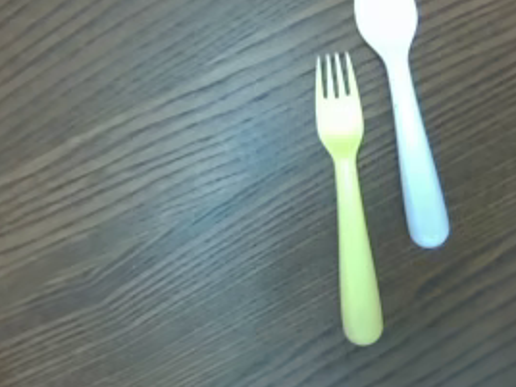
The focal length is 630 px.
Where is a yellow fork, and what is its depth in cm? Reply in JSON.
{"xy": [339, 110], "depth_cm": 34.7}
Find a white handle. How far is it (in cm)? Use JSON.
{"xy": [420, 181], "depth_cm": 34.2}
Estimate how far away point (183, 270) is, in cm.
36.2
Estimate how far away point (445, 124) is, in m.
0.347
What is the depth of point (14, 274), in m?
0.371
